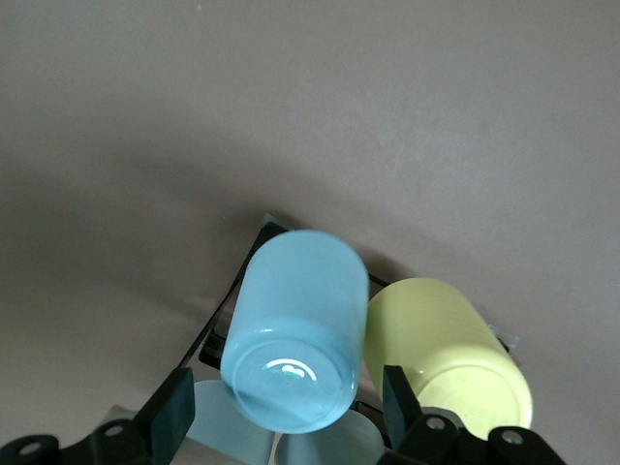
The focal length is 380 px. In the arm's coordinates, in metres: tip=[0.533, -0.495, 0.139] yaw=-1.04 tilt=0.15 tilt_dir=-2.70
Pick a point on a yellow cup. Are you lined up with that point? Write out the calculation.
Yellow cup: at (424, 328)
Where the gripper would land: (289, 378)
Gap right in the picture ≈ 0.065 m
Gap up in the picture ≈ 0.010 m
Picture right, in the arm's axes = (cos(yaw), sin(yaw)) = (cos(-1.04), sin(-1.04)) = (0.506, -0.862)
Picture up, in the arm's axes = (-sin(yaw), cos(yaw)) = (0.862, 0.506)
Move = gap right * picture right + gap up * picture up = 0.065 * (0.506, -0.862) + 0.010 * (0.862, 0.506) = (0.042, -0.051) m
Target = tip + move = (0.533, -0.495) + (0.042, -0.051) = (0.575, -0.546) m
Distance to move = sqrt(0.042^2 + (-0.051)^2) = 0.066 m
Lined up (within 0.02 m)? 0.066 >= 0.02, so no
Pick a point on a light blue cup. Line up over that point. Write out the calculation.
Light blue cup: at (292, 358)
Where the gripper would land: (289, 378)
Gap right in the picture ≈ 0.001 m
Gap up in the picture ≈ 0.014 m
Picture right, in the arm's axes = (cos(yaw), sin(yaw)) = (cos(-1.04), sin(-1.04)) = (0.506, -0.862)
Picture up, in the arm's axes = (-sin(yaw), cos(yaw)) = (0.862, 0.506)
Move = gap right * picture right + gap up * picture up = 0.001 * (0.506, -0.862) + 0.014 * (0.862, 0.506) = (0.013, 0.006) m
Target = tip + move = (0.533, -0.495) + (0.013, 0.006) = (0.546, -0.489) m
Distance to move = sqrt(0.013^2 + 0.006^2) = 0.014 m
Lined up before moving (within 0.02 m)? 0.014 < 0.02, so yes
